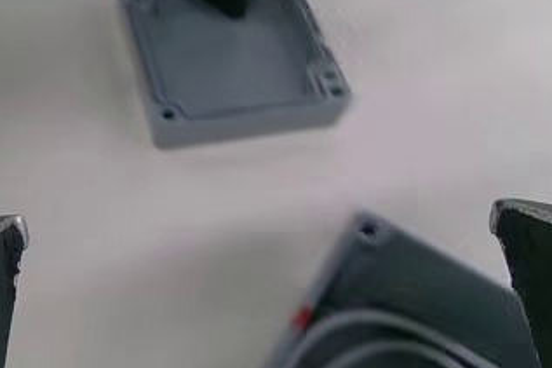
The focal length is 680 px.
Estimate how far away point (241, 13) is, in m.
0.259
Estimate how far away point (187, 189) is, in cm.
23.0
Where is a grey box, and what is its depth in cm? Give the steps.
Pixel: (220, 77)
Edges: (135, 63), (322, 36)
Span in the image = sqrt((322 - 135)^2 + (63 - 36)^2) = 189 px
Actual span: about 7.0 cm
Depth = focal length * actual span / span in the image = 680 * 7.0 / 189 = 25.2 cm
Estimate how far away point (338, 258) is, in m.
0.189
